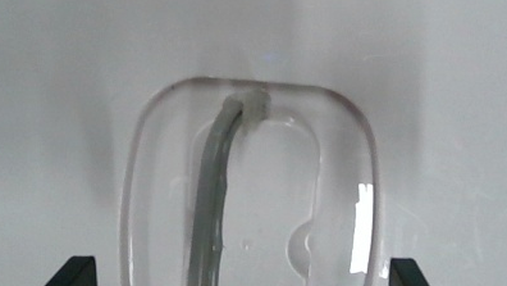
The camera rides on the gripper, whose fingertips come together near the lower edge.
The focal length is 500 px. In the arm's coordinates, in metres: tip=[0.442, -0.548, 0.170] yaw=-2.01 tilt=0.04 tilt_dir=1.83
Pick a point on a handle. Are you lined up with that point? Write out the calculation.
Handle: pixel (215, 207)
Where the gripper would land: (249, 250)
Error right in the picture ≈ -0.012 m
Error up in the picture ≈ 0.020 m
Picture right, in the arm's axes = (cos(yaw), sin(yaw)) = (cos(-2.01), sin(-2.01)) = (-0.425, -0.905)
Picture up, in the arm's axes = (-sin(yaw), cos(yaw)) = (0.905, -0.425)
Move = error right × picture right + error up × picture up = -0.012 × (-0.425, -0.905) + 0.020 × (0.905, -0.425) = (0.023, 0.002) m
Goal = tip + move = (0.442, -0.548) + (0.023, 0.002) = (0.465, -0.546) m
Distance to move = √(0.023² + 0.002²) = 0.023 m
Lined up (within 0.02 m)? 0.023 ≥ 0.02, so no
